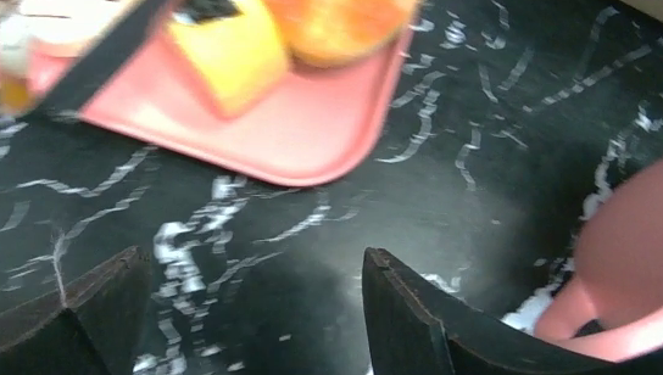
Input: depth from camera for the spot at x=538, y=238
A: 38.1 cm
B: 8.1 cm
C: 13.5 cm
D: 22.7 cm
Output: D: 22.7 cm
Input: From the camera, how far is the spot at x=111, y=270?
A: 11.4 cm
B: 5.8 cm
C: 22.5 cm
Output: A: 11.4 cm
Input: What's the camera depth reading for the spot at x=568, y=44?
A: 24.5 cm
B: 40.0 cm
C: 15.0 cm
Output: A: 24.5 cm
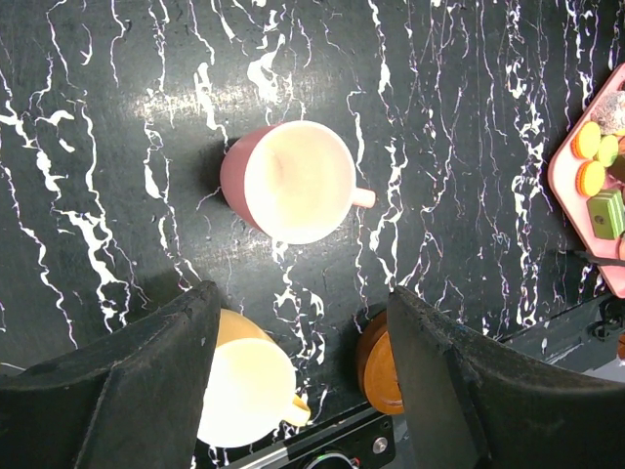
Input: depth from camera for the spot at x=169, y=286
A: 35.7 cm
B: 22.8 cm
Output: A: 35.7 cm
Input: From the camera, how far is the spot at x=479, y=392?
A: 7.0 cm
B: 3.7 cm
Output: A: 7.0 cm
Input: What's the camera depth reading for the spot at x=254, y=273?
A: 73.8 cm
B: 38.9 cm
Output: B: 38.9 cm
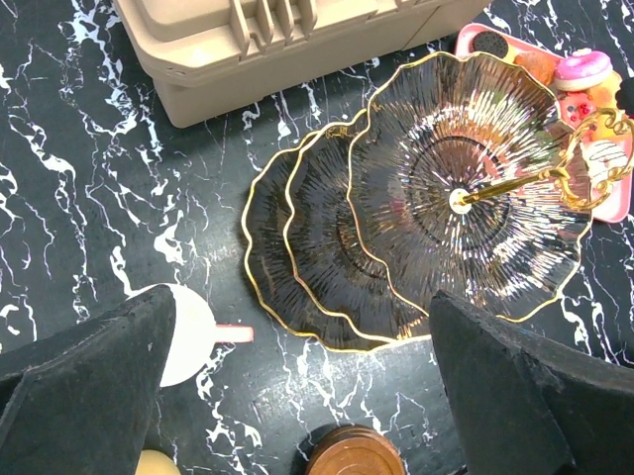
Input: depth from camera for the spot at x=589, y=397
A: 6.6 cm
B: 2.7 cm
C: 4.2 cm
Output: A: 6.6 cm
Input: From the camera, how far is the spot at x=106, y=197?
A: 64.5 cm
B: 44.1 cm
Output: B: 44.1 cm
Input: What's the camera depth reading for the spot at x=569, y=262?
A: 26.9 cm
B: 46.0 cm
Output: A: 26.9 cm
